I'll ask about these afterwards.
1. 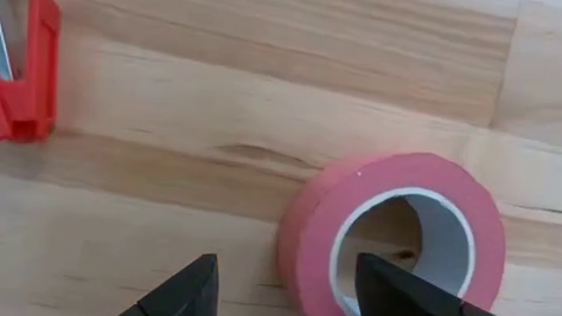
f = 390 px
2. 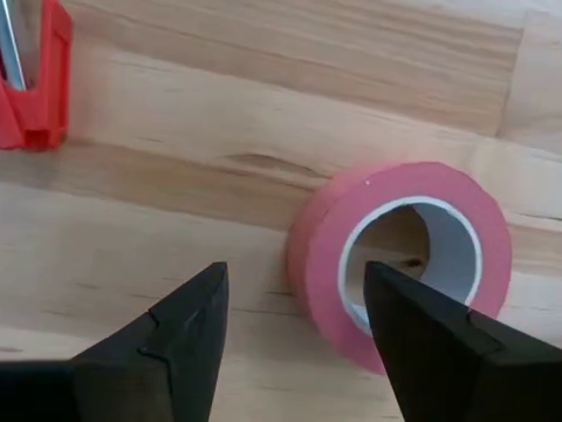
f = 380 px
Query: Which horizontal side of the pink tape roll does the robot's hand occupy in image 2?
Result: left
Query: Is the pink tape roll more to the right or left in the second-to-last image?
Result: right
